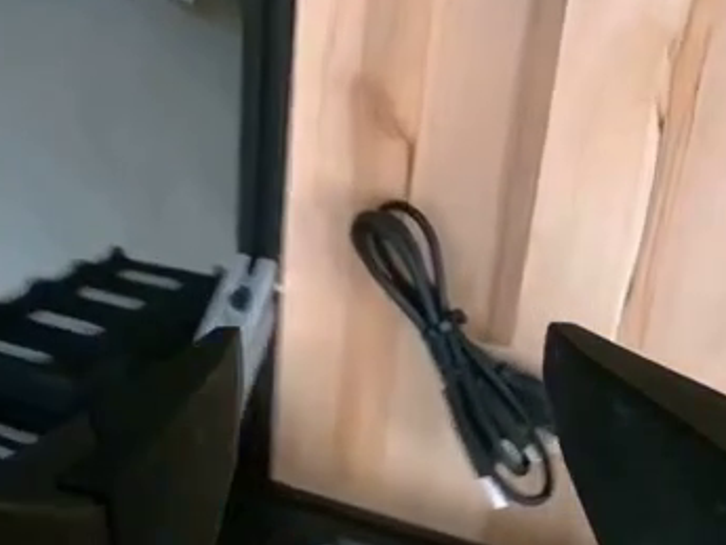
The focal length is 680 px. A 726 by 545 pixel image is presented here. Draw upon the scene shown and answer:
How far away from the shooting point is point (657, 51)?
0.697 feet

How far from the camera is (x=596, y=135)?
226 mm

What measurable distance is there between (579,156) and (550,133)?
0.041 feet

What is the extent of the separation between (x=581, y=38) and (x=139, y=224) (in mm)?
930

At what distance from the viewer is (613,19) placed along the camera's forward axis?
0.21 metres

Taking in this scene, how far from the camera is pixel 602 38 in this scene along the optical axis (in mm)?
216

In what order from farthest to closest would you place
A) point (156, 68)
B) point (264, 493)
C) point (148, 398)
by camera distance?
point (156, 68)
point (264, 493)
point (148, 398)

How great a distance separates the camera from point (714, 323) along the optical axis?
0.765ft

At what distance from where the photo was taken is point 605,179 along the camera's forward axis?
23.0 cm

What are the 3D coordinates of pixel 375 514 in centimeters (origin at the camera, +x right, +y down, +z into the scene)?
(0.5, 10.7, 30.7)

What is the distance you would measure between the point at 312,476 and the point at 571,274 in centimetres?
15.0

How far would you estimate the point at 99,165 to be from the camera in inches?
41.19

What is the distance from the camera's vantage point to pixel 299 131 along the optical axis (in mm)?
261

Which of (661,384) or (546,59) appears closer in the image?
(661,384)

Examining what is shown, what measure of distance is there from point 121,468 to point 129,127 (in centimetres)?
103.2

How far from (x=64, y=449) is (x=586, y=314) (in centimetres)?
21.1

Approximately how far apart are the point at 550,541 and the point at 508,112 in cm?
17.1

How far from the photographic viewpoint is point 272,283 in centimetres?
28.4

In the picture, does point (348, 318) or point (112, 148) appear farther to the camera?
point (112, 148)

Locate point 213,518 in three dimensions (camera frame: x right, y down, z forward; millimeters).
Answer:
(-20, 32, 90)

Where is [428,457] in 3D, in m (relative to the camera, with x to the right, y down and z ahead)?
(0.027, 0.076, 0.288)

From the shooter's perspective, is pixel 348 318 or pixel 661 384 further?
pixel 348 318

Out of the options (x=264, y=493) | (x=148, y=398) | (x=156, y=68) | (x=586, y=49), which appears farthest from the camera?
(x=156, y=68)
